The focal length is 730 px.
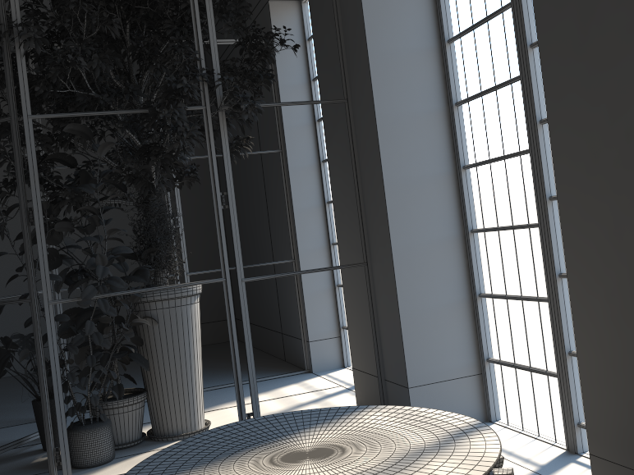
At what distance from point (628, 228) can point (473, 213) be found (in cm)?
210

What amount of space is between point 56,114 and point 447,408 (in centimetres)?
306

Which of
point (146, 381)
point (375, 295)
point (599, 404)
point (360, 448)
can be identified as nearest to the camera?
point (599, 404)

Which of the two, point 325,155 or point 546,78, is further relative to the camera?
point 325,155

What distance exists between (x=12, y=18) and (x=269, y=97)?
356 cm

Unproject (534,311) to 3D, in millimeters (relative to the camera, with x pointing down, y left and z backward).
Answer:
(429, -1261, -4229)

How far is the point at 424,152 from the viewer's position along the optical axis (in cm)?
475

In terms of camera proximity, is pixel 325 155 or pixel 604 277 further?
pixel 325 155

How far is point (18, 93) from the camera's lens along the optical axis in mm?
5185

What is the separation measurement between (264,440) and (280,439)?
84 millimetres

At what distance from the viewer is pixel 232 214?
4708 millimetres

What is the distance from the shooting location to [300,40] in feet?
24.2

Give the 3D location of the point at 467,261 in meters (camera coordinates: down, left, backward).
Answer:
(0.16, -1.00, -4.81)

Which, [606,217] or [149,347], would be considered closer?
[606,217]

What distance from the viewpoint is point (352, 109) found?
16.4 ft

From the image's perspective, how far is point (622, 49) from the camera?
257 centimetres

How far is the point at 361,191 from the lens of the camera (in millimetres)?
4997

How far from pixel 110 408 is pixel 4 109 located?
6.10 meters

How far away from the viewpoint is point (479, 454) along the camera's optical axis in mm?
2978

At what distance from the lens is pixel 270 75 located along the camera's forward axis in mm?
5537

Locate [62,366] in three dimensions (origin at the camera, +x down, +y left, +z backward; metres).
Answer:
(0.95, 1.88, -5.42)

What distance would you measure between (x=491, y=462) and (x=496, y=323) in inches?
72.5

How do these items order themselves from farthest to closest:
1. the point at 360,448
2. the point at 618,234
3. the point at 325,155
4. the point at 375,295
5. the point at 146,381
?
the point at 325,155
the point at 146,381
the point at 375,295
the point at 360,448
the point at 618,234
